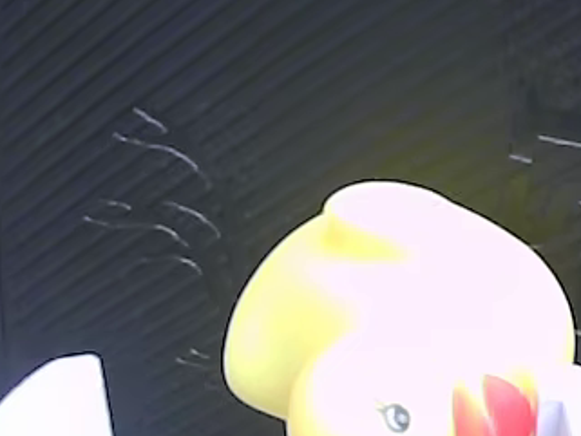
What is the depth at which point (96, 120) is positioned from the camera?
0.432 ft

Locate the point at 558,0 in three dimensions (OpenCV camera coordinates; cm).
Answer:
(3.0, -2.5, 10.8)

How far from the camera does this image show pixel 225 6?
119 millimetres

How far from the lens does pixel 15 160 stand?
0.139 meters

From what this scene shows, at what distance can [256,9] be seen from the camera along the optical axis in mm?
119

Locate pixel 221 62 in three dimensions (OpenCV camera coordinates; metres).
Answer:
(-0.009, -0.019, 0.123)

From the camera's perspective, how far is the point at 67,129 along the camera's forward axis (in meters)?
0.134

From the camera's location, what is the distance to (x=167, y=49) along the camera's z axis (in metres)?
0.124

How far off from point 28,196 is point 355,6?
0.058 metres

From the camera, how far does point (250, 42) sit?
12.1 centimetres

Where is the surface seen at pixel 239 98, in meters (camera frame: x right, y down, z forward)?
(-0.007, -0.015, 0.125)

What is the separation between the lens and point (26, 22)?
0.128 m

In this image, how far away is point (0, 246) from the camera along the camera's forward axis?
0.483 ft
